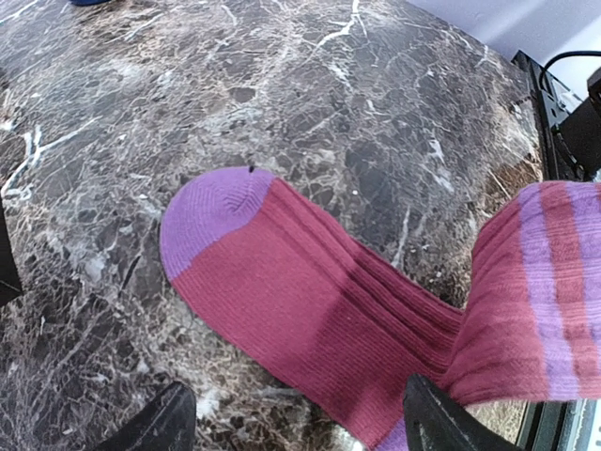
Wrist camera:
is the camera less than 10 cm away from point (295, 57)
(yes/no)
No.
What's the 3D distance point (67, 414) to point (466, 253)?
approx 22.4 cm
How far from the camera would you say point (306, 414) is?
Roughly 12.2 cm from the viewpoint.
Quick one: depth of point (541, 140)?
Around 24.7 cm.
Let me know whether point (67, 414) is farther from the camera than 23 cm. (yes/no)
No.
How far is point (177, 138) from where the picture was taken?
I'd say 16.9 cm.
